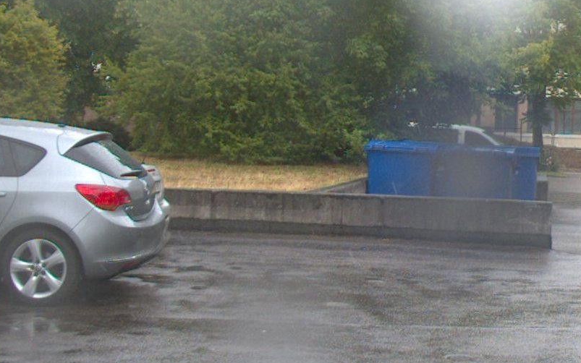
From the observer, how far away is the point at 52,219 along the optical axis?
10058mm

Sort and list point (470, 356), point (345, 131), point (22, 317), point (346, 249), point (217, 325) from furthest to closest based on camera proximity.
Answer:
1. point (345, 131)
2. point (346, 249)
3. point (22, 317)
4. point (217, 325)
5. point (470, 356)

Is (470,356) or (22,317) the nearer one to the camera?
(470,356)

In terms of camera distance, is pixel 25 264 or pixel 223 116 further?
pixel 223 116

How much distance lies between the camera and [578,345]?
878cm

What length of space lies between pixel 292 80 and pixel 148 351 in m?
15.5

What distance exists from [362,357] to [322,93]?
16.1m

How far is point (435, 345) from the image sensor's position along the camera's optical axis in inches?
353

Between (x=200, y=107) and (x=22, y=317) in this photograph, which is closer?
(x=22, y=317)

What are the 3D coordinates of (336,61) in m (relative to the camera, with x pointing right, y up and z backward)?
(0.99, 2.44, -25.09)

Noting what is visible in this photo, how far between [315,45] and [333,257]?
408 inches

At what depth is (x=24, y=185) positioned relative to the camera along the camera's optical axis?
401 inches

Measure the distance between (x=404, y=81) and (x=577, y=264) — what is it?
35.5ft

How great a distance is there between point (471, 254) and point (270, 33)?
10.1 metres

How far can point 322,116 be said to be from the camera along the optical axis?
24.3m

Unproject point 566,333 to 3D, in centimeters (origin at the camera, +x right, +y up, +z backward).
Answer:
(221, -117, -925)

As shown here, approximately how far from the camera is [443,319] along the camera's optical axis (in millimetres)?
9881

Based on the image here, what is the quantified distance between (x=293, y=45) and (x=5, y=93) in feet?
19.9

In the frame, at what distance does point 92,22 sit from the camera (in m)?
41.2

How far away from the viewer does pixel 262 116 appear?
2412 centimetres

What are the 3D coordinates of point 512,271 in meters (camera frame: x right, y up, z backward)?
(2.47, -0.97, -12.91)

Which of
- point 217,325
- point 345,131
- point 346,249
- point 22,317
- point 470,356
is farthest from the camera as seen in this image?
point 345,131

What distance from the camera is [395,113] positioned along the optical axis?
2512 cm
